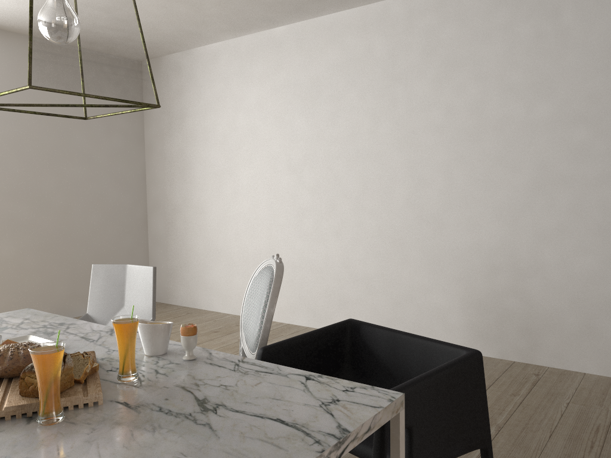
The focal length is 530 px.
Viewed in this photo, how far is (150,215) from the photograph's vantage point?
5260 mm

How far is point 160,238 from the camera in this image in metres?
5.19

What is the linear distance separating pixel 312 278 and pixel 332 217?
1.72 ft

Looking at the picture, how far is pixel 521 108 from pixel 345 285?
1722 mm

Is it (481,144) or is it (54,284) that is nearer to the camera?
(481,144)

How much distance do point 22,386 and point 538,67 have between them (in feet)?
10.00

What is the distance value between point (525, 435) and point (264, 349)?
133 centimetres

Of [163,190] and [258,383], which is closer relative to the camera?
[258,383]

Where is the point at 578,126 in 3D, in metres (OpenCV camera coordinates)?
(1.54, -0.58, 2.99)

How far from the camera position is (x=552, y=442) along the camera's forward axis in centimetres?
222

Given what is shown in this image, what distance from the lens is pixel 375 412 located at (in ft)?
3.79

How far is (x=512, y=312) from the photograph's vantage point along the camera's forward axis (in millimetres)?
3269

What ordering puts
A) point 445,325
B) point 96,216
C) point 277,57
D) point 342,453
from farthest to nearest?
point 96,216, point 277,57, point 445,325, point 342,453

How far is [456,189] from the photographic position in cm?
342

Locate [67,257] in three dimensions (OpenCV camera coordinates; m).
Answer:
(-2.08, 0.25, 4.61)

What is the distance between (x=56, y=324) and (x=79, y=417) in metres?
0.96

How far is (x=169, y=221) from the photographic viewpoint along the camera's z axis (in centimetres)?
510

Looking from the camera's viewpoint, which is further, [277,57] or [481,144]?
[277,57]

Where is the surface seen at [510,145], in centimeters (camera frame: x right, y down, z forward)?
(124, -51, 321)

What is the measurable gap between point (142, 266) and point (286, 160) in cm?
201

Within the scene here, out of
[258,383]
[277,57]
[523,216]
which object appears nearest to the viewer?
[258,383]

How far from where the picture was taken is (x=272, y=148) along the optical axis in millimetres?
4291

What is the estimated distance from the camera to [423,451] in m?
1.40
